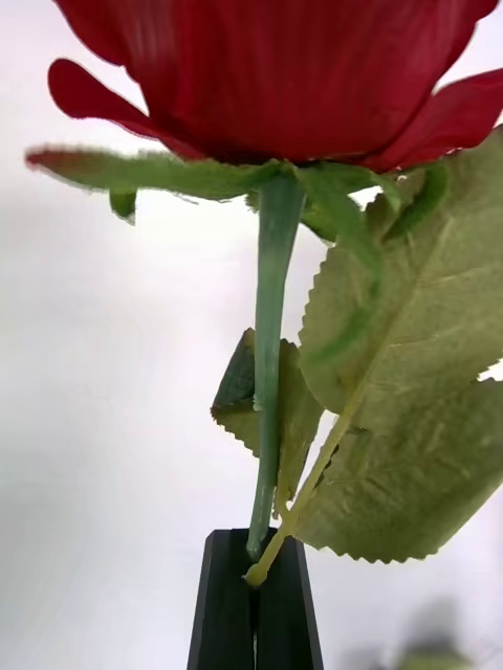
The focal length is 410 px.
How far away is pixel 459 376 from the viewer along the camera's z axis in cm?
7.9

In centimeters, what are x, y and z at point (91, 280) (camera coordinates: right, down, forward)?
(-7.9, -2.9, 21.0)

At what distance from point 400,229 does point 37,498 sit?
23.2 cm

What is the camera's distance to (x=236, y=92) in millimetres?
60

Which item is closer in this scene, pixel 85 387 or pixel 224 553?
pixel 224 553

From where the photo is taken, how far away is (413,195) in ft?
0.243

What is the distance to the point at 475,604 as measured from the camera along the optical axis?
27.2cm

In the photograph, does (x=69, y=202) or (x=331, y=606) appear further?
(x=331, y=606)

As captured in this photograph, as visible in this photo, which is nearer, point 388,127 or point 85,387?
point 388,127

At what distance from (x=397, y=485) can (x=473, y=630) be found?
0.288m

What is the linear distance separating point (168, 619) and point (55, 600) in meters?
0.066

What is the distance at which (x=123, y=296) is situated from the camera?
0.213m

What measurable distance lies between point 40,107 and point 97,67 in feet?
0.110

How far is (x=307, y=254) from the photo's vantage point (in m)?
0.223

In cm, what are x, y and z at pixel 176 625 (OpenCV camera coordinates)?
(-4.2, 17.4, 24.5)

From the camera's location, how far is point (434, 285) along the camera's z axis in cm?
7.6

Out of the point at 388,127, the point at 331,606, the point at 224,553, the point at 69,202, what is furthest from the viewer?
the point at 331,606

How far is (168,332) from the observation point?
21.9 centimetres

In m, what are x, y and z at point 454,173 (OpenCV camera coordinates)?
(0.037, -0.029, 0.073)

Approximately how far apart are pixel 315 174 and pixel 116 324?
16.6 centimetres

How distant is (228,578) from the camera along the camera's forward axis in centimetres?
8.7

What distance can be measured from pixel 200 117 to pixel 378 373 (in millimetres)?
55

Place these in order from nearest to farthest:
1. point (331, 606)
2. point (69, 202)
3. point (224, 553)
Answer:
point (224, 553) → point (69, 202) → point (331, 606)
